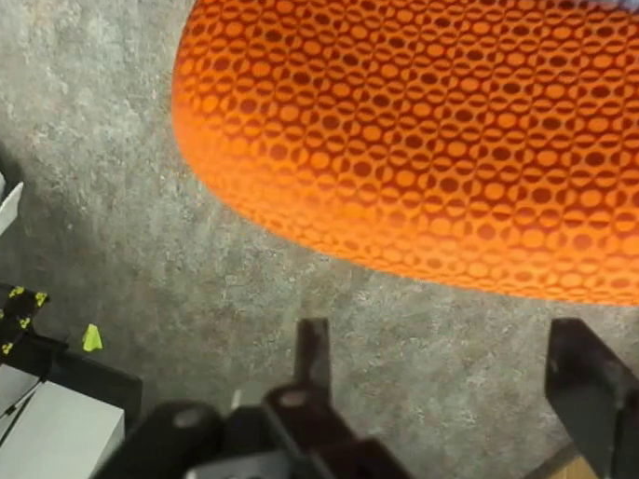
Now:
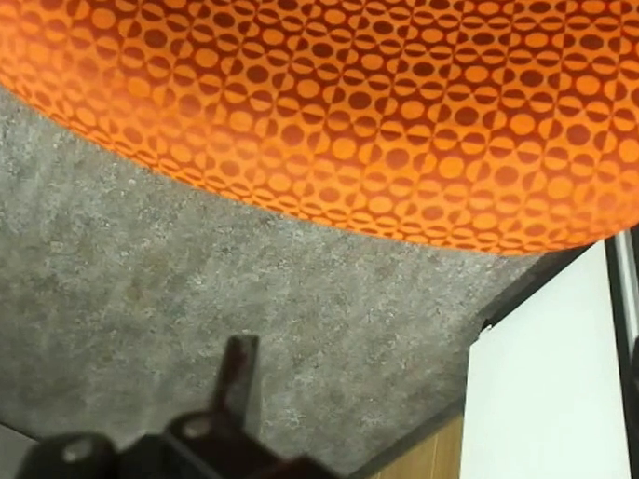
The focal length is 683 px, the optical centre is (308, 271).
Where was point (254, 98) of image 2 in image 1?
[449, 205]
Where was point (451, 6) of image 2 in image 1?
[612, 92]
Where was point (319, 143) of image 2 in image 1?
[511, 236]
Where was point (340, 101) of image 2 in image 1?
[524, 198]
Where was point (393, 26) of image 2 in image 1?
[561, 120]
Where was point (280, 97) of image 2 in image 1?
[472, 202]
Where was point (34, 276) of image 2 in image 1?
[214, 307]
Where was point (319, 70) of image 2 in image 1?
[501, 172]
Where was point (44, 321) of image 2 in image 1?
[225, 346]
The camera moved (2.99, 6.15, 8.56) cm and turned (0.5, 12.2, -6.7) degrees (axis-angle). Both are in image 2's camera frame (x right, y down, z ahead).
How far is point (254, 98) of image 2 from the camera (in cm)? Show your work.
Match in image 1: (449, 205)
Lens distortion: small
Without the rotation = (449, 205) rotated by (-0.5, -12.2, 6.7) degrees = (308, 221)
Parallax in y = 221 - 98 = 123 px
Pixels from centre = 221 - 271 = -50 px
Depth = (focal length * move down - pixels from centre * move ahead) / parallax = (683 * 6.15 - (-50) * 8.56) / 123 = (4200.45 - (-428)) / 123 = 4628.45 / 123 = 37.6 cm
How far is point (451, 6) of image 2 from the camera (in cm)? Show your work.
Match in image 1: (612, 92)
Lens distortion: small
Without the rotation = (612, 92) rotated by (-0.5, -12.2, 6.7) degrees = (467, 136)
Parallax in y = 136 - 6 = 130 px
Pixels from centre = 136 - 271 = -135 px
Depth = (focal length * move down - pixels from centre * move ahead) / parallax = (683 * 6.15 - (-135) * 8.56) / 130 = (4200.45 - (-1155.6)) / 130 = 5356.05 / 130 = 41.2 cm
